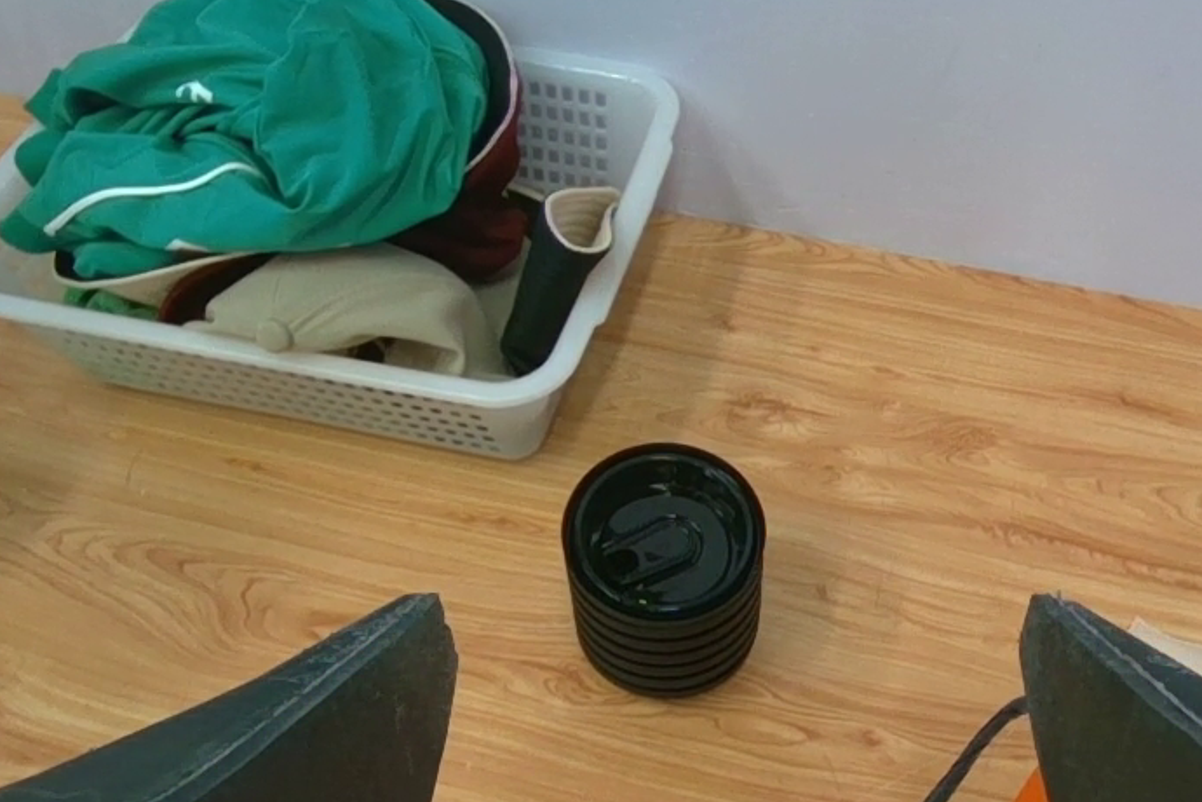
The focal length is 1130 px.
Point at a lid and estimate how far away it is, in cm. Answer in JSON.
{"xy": [661, 511], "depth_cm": 52.5}
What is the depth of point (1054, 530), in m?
0.61
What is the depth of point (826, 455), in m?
0.64
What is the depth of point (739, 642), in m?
0.53
